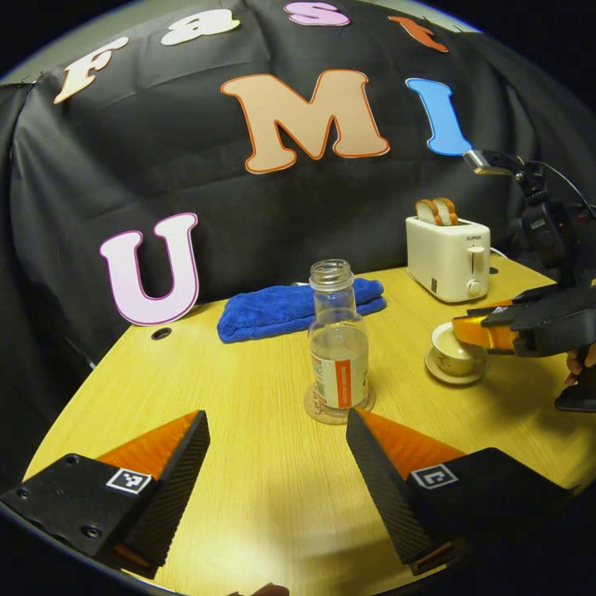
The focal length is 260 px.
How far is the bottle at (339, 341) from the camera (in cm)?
24.3
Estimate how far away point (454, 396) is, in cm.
25.3
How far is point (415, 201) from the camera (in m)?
0.57
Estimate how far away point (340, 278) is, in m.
0.21
